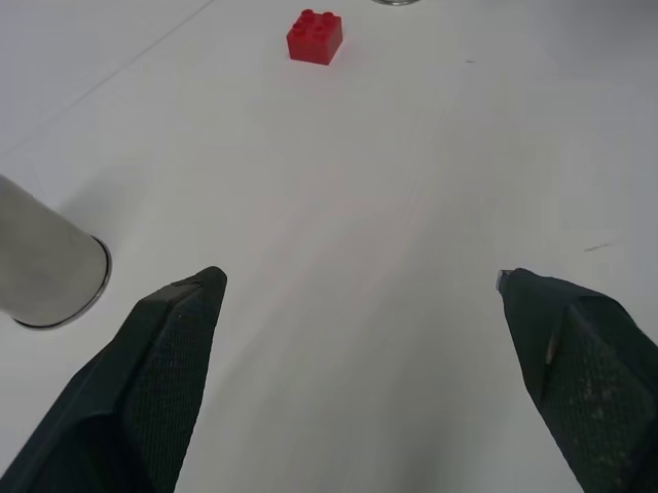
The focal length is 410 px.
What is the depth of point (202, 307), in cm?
8.6
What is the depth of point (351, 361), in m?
0.180
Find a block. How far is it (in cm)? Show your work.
Pixel: (316, 37)
Opposite edges: (288, 32), (341, 40)
Apparent span = sqrt((341 - 288)**2 + (40 - 32)**2) = 54 px
Real span ~ 3.9 cm
Distance = focal length * real span / apparent span = 410 * 3.9 / 54 = 29.6 cm
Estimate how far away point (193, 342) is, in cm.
8.0
